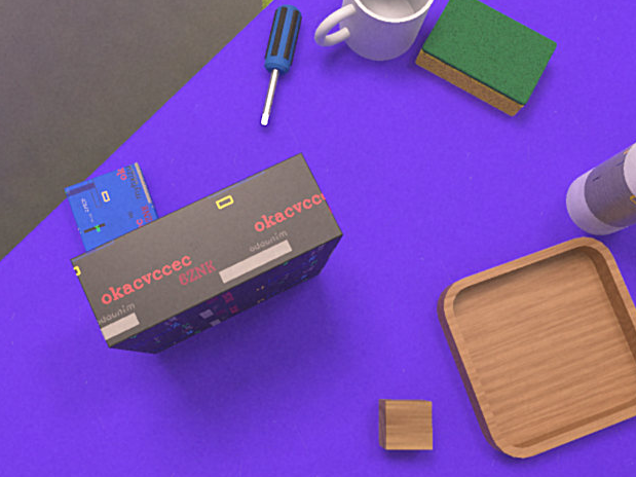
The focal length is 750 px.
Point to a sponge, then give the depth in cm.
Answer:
[486,52], 68.9 cm

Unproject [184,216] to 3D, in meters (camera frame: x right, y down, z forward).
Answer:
(-0.084, -0.014, 0.473)

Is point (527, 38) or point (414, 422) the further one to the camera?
point (527, 38)

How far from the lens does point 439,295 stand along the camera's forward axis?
685 mm

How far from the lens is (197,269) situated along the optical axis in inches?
18.41

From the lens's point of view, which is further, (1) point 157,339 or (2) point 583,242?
(2) point 583,242

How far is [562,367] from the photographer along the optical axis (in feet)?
2.226

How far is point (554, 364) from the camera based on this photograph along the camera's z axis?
2.226 feet

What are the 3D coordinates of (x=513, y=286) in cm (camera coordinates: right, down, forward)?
(17.7, 4.3, 68.8)

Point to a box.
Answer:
(210, 259)

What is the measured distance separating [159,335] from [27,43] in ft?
2.257

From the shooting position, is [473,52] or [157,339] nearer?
[157,339]

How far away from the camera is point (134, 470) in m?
0.641

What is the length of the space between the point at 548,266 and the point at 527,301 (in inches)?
1.50

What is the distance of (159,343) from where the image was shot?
585 mm

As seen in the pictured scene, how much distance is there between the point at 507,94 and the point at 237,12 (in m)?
1.030

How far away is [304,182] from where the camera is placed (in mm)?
482

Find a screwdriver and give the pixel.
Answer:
[279, 51]

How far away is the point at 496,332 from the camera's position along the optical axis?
680 millimetres

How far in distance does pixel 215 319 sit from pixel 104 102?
899mm
